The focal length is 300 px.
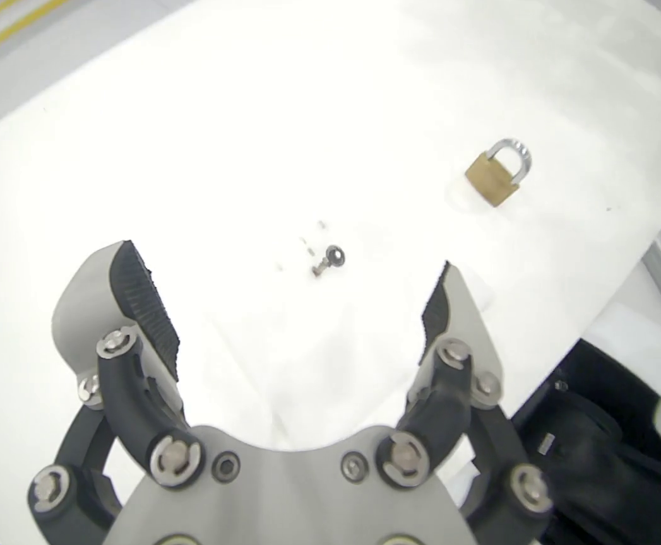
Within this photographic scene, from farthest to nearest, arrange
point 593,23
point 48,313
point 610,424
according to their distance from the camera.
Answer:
point 610,424
point 593,23
point 48,313

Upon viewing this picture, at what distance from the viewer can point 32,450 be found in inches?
8.81

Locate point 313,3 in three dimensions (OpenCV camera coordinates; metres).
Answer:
(-0.020, -0.359, 0.370)

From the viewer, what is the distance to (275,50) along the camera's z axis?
1.133 ft

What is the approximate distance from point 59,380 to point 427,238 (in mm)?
353

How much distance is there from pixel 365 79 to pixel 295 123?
10.2 centimetres

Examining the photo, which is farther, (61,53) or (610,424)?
(61,53)

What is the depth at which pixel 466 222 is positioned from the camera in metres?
0.291

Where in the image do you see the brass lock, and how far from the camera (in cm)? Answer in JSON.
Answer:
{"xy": [494, 176], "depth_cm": 27.8}

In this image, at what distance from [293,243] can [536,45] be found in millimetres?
400

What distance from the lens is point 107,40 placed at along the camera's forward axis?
1.124 metres

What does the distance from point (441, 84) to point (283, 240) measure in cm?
25.9

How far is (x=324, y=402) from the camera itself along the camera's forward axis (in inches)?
9.62

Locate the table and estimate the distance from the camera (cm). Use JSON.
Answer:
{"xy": [202, 108], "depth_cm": 31.8}

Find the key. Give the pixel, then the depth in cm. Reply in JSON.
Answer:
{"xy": [333, 257], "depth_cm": 27.3}

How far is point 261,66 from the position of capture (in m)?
0.337

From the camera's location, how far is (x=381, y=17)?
36.7 centimetres

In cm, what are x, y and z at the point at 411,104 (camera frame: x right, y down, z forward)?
(9.0, -18.6, 32.9)

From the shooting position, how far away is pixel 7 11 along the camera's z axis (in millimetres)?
1126

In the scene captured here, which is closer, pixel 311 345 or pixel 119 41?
pixel 311 345
